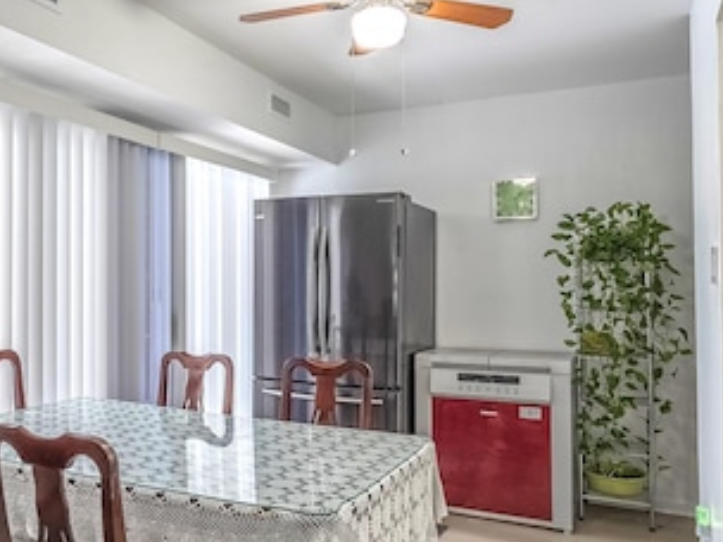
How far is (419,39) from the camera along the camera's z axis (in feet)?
12.2

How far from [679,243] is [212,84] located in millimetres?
2825

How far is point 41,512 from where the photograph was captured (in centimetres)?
147

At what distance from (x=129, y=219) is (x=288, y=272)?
1180 mm

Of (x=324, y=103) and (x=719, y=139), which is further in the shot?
(x=324, y=103)

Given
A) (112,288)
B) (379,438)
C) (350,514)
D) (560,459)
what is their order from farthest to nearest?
(560,459) > (112,288) > (379,438) > (350,514)

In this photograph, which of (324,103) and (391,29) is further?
(324,103)

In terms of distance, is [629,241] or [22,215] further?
[629,241]

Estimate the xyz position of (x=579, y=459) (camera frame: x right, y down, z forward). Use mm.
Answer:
(1161, 1062, 4381)

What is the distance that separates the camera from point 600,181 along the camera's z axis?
15.6ft

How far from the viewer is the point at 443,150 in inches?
200

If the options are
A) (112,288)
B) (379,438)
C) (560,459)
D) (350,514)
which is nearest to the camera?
(350,514)

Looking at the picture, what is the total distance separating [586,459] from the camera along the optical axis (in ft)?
15.3

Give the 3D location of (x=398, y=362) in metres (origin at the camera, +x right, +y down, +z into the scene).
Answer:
(0.18, 0.53, 4.27)

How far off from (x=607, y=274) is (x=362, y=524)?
10.3 ft

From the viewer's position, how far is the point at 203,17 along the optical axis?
3.22 m

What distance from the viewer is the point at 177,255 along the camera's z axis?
3.98 meters

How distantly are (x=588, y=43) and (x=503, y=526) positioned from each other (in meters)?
2.56

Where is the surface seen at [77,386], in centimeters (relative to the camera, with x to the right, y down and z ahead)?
(-135, 55, 323)

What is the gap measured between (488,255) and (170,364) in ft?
7.71

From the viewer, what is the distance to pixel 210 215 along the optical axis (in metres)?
4.42

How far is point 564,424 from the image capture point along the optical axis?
4.20 meters

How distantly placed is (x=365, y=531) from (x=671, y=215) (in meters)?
3.41
